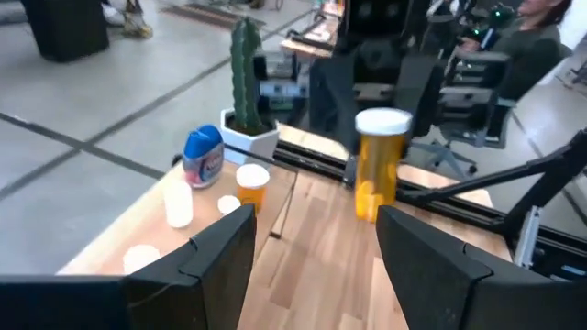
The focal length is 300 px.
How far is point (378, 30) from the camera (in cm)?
22.2
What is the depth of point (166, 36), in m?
3.692
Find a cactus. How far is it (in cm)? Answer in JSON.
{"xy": [245, 46], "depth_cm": 56.1}
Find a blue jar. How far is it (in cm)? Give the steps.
Position in the image: (204, 145)
Opposite edges: (203, 126), (203, 187)
Span in the image = 187 - 126 = 61 px
Actual span ~ 9.6 cm
Depth = focal length * actual span / span in the image = 300 * 9.6 / 61 = 47.2 cm
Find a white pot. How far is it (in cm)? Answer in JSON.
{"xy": [260, 145], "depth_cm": 64.4}
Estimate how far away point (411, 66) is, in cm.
20.7
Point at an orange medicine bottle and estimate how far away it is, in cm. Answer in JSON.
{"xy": [382, 123], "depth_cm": 15.2}
